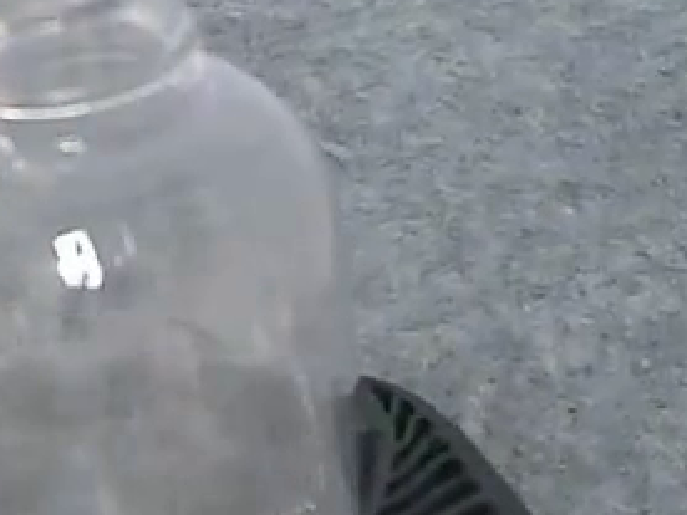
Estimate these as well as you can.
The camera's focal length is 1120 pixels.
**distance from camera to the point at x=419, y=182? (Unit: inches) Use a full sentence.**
The camera sees the point at x=419, y=182 at a depth of 14.6 in.

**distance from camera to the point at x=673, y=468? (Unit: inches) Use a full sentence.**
The camera sees the point at x=673, y=468 at a depth of 12.2 in.

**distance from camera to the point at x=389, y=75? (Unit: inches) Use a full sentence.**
The camera sees the point at x=389, y=75 at a depth of 16.1 in.

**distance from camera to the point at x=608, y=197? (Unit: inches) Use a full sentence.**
The camera sees the point at x=608, y=197 at a depth of 14.8 in.

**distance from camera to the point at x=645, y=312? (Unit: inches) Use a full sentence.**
The camera sees the point at x=645, y=312 at a depth of 13.6 in.

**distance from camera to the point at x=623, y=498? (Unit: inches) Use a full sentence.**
The camera sees the point at x=623, y=498 at a depth of 11.9 in.

